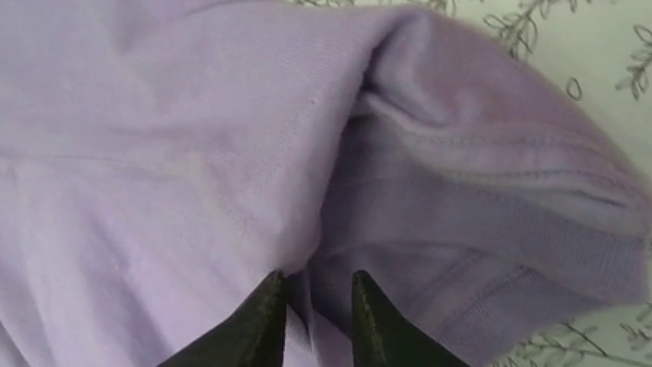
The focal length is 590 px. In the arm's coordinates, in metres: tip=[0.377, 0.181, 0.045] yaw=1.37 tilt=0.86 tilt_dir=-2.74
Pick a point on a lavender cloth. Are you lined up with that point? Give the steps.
Lavender cloth: pixel (99, 132)
Going straight down, the gripper lands at: (368, 260)
Offset right in the picture: about -0.115 m
Offset up in the picture: about 0.033 m
Picture right, in the arm's axes = (cos(yaw), sin(yaw)) = (cos(1.37), sin(1.37)) = (0.199, 0.980)
Picture up, in the arm's axes = (-sin(yaw), cos(yaw)) = (-0.980, 0.199)
Move = offset right * picture right + offset up * picture up = -0.115 * (0.199, 0.980) + 0.033 * (-0.980, 0.199) = (-0.055, -0.106) m
Target = tip + move = (0.377, 0.181) + (-0.055, -0.106) = (0.322, 0.075) m
Distance to move = sqrt((-0.055)^2 + (-0.106)^2) = 0.119 m
Lined up (within 0.02 m)? 0.119 >= 0.02, so no
